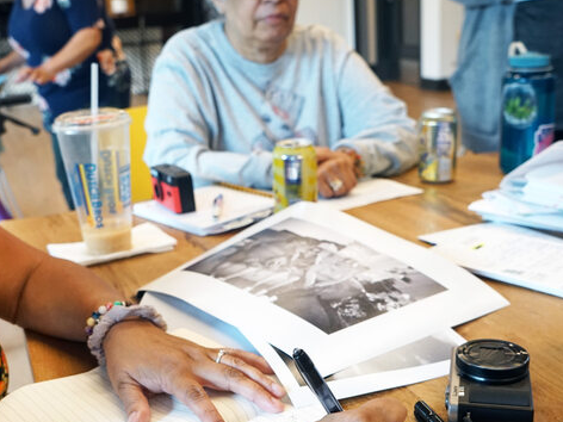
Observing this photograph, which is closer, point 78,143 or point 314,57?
point 78,143

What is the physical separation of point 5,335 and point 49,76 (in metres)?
0.97

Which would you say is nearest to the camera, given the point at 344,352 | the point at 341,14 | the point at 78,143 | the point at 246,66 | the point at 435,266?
the point at 344,352

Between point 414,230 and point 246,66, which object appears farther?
point 246,66

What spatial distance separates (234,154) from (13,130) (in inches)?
252

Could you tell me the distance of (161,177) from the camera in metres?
1.38

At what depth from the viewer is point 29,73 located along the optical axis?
264cm

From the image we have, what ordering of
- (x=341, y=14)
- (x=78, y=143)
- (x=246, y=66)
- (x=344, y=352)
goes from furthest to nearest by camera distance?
(x=341, y=14) > (x=246, y=66) > (x=78, y=143) > (x=344, y=352)

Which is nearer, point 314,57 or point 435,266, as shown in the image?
point 435,266

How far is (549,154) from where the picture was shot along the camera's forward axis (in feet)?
3.89

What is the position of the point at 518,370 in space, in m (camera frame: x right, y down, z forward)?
(0.22, 0.15, 0.66)

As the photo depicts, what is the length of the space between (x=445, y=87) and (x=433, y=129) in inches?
228

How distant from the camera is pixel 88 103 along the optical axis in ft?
9.32

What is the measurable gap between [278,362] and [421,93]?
664 cm

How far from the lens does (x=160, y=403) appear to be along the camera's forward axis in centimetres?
72

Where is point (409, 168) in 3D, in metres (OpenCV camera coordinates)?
(0.29, -0.10, 1.65)

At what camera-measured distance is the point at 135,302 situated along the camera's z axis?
3.17ft

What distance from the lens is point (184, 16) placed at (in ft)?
32.3

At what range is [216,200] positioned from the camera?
1.36m

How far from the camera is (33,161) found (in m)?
5.69

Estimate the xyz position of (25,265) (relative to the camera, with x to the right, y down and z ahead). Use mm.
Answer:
(-351, 75, 975)

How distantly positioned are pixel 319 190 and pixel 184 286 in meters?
0.54

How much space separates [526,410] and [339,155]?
2.95 feet
